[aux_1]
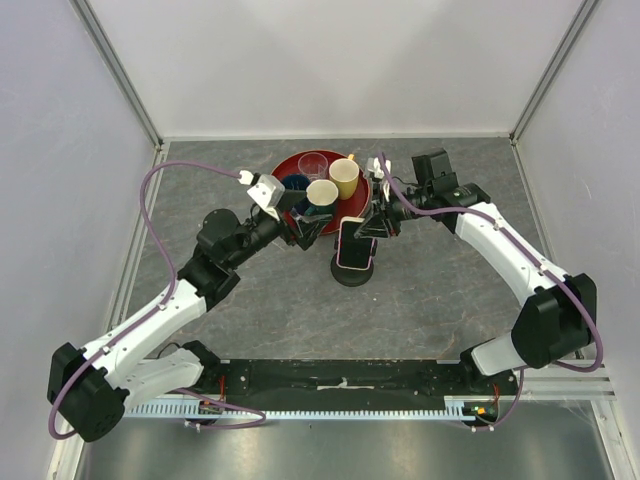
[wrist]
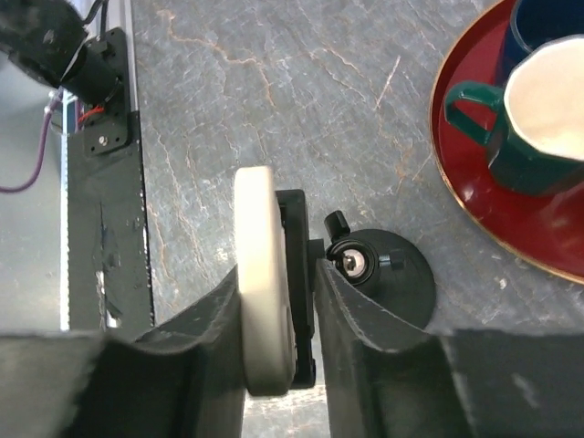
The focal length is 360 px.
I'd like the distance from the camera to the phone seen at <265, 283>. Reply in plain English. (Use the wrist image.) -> Roughly 12.0cm from the viewpoint.
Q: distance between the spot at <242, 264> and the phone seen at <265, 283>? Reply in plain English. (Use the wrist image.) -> approx 1.0cm
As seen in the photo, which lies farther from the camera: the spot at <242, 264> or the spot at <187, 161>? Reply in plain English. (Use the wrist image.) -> the spot at <187, 161>
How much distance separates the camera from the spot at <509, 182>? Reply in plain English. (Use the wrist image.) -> Approximately 28.8cm.
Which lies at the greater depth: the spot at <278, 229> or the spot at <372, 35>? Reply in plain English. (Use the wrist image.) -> The spot at <372, 35>.
